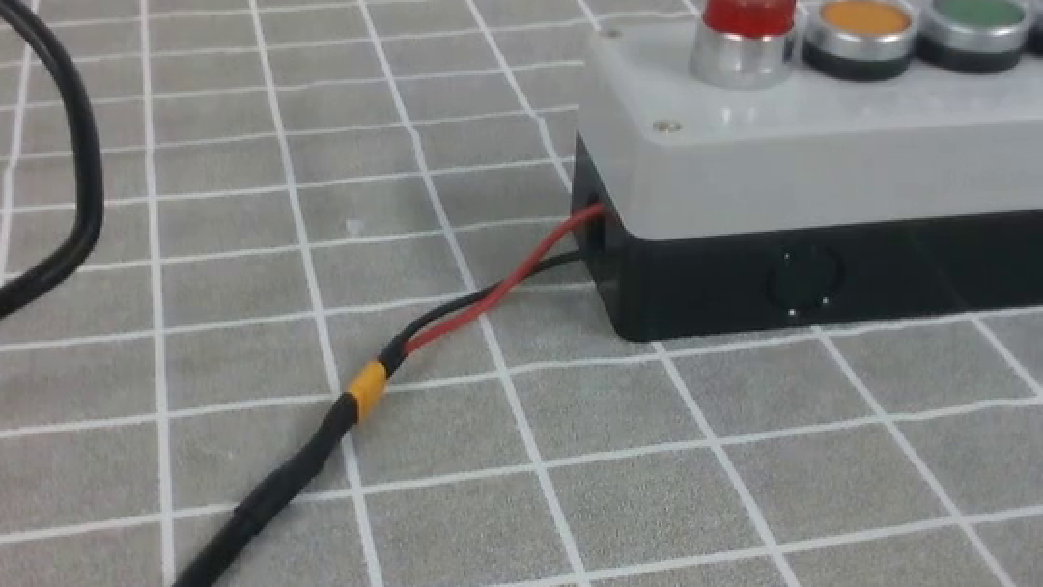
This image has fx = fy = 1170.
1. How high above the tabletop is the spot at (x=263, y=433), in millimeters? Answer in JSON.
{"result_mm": 0}
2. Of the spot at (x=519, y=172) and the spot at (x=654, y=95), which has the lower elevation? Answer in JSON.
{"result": "spot at (x=519, y=172)"}
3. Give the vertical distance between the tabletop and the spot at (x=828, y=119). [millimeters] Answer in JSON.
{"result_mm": 66}
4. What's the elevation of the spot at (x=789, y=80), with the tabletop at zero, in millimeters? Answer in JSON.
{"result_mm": 68}
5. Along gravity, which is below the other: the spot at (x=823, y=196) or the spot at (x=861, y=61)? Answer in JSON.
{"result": "spot at (x=823, y=196)"}
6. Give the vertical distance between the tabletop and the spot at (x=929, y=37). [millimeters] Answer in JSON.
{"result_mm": 74}
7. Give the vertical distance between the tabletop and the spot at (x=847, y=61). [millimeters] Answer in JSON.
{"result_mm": 73}
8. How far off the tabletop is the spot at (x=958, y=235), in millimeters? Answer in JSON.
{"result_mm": 28}
